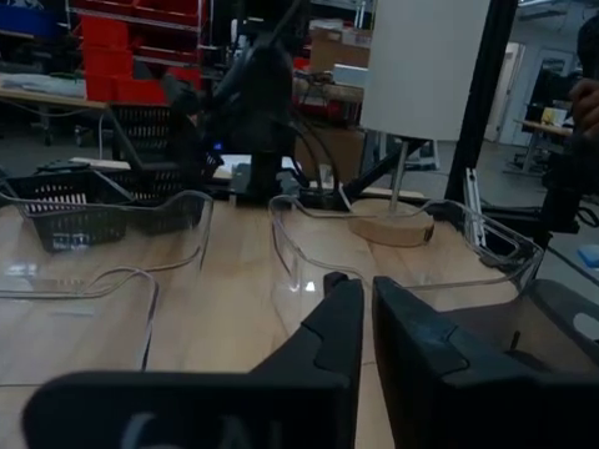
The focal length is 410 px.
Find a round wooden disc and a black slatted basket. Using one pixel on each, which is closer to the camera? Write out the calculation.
Round wooden disc: pixel (403, 231), depth ≈ 64.0 cm
Black slatted basket: pixel (74, 226), depth ≈ 52.2 cm
Compare the depths: 52.2 < 64.0
Closer: black slatted basket
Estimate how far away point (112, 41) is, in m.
2.053
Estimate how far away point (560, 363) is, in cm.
38.7
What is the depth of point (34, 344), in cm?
33.0
